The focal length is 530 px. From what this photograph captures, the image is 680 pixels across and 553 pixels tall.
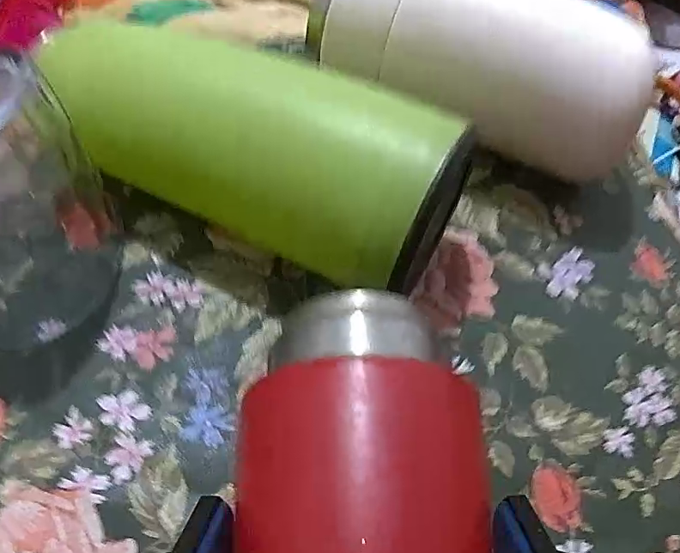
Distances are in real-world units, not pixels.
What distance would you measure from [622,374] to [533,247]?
0.207 ft

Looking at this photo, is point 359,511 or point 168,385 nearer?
point 359,511

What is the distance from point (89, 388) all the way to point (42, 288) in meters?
0.04

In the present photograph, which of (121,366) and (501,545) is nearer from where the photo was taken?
(501,545)

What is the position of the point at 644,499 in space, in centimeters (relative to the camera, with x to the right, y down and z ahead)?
(10.6, 7.3, 14.9)

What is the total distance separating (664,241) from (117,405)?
247 mm

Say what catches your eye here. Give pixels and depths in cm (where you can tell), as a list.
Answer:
- white flask (494, 49): 18.3 cm
- green bottle (262, 156): 15.2 cm
- upside-down clear glass (9, 199)

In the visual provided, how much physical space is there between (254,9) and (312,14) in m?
0.35

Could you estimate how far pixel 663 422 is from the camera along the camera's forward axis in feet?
0.55

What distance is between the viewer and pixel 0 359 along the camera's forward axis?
15.8 cm

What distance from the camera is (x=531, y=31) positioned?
177 millimetres

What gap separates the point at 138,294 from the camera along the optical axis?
0.584 feet

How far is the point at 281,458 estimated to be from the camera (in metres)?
0.10

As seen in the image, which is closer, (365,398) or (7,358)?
(365,398)

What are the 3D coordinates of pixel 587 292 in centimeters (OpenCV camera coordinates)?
(10.0, 0.4, 19.8)

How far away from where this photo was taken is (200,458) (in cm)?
14.7

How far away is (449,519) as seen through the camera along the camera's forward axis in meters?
0.09

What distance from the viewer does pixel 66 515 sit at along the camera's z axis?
0.431 feet
